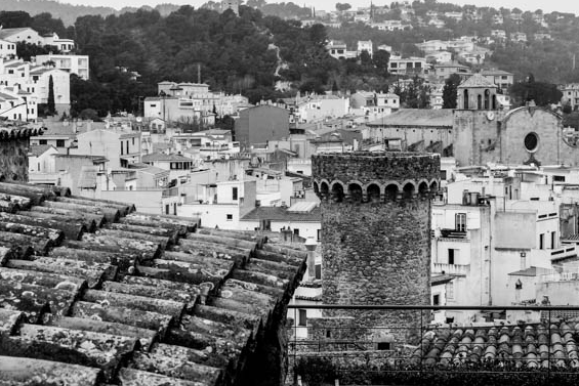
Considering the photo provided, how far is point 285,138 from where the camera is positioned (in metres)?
78.8

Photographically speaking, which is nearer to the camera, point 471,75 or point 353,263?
point 353,263

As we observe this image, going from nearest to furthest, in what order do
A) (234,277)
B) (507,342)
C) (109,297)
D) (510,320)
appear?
(109,297) → (234,277) → (507,342) → (510,320)

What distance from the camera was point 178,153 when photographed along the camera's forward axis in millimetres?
58962

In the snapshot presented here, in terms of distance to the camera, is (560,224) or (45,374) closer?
(45,374)

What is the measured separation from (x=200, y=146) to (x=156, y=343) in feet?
209

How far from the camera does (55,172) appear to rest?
43.9 m

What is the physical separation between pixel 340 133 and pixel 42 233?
74.2m

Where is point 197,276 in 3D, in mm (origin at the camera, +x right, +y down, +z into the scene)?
(-359, 327, 4589)

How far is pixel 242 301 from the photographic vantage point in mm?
4517

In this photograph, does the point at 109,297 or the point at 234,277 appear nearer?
the point at 109,297

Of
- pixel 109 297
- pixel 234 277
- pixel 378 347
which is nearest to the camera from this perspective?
pixel 109 297

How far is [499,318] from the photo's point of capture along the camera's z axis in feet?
90.1

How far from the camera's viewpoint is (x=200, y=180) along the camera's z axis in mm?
47163

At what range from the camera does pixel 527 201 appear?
4266cm

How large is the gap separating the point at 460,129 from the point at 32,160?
3484 cm

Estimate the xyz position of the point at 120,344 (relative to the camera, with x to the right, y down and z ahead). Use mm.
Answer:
(-464, 416, 3232)

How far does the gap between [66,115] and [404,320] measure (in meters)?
57.7

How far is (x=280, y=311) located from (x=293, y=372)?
4139 mm

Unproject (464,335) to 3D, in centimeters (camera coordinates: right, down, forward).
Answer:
(234, 190, 1595)

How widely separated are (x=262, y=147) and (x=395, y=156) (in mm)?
51108

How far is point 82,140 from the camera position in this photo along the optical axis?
55.4 meters

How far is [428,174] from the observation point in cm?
2372
